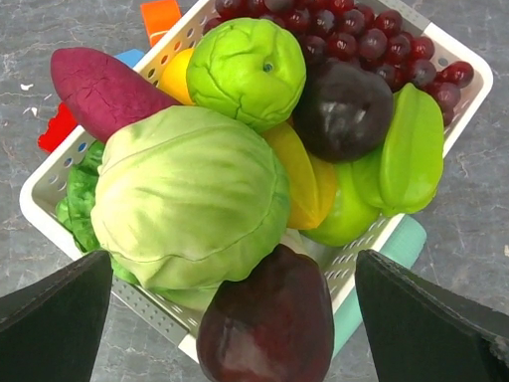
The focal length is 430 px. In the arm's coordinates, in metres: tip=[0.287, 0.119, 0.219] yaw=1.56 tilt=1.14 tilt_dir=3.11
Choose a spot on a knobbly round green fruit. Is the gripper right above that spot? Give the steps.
Knobbly round green fruit: pixel (247, 69)
Where the gripper would land: (228, 272)
Gap right in the image: about 0.008 m
Gap up in the image: about 0.104 m
Image right, in the arm's axes = (cos(yaw), sin(yaw)) = (cos(1.56), sin(1.56)) = (0.011, 1.000)
Image up, in the arm's axes = (-sin(yaw), cos(yaw)) = (-1.000, 0.011)
Move = gap right * image right + gap up * image up = 0.008 * (0.011, 1.000) + 0.104 * (-1.000, 0.011) = (-0.104, 0.009) m
Goal = tip + move = (0.287, 0.119) + (-0.104, 0.009) = (0.183, 0.128) m
Distance to move = sqrt((-0.104)^2 + 0.009^2) = 0.104 m
Lined up (within 0.02 m)? 0.104 >= 0.02, so no
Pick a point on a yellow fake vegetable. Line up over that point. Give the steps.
Yellow fake vegetable: pixel (311, 173)
Where the gripper would land: (228, 272)
Gap right in the image: about 0.048 m
Gap up in the image: about 0.062 m
Image right, in the arm's axes = (cos(yaw), sin(yaw)) = (cos(1.56), sin(1.56)) = (0.011, 1.000)
Image up, in the arm's axes = (-sin(yaw), cos(yaw)) = (-1.000, 0.011)
Move = gap right * image right + gap up * image up = 0.048 * (0.011, 1.000) + 0.062 * (-1.000, 0.011) = (-0.061, 0.049) m
Goal = tip + move = (0.287, 0.119) + (-0.061, 0.049) = (0.226, 0.168) m
Distance to move = sqrt((-0.061)^2 + 0.049^2) = 0.078 m
Lined up to begin with (within 0.02 m)? 0.078 >= 0.02, so no
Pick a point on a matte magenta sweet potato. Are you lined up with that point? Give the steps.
Matte magenta sweet potato: pixel (108, 97)
Where the gripper would land: (228, 272)
Gap right in the image: about -0.070 m
Gap up in the image: about 0.103 m
Image right, in the arm's axes = (cos(yaw), sin(yaw)) = (cos(1.56), sin(1.56)) = (0.011, 1.000)
Image up, in the arm's axes = (-sin(yaw), cos(yaw)) = (-1.000, 0.011)
Move = gap right * image right + gap up * image up = -0.070 * (0.011, 1.000) + 0.103 * (-1.000, 0.011) = (-0.104, -0.069) m
Goal = tip + move = (0.287, 0.119) + (-0.104, -0.069) = (0.183, 0.050) m
Distance to move = sqrt((-0.104)^2 + (-0.069)^2) = 0.125 m
Lined up (within 0.02 m)? 0.125 >= 0.02, so no
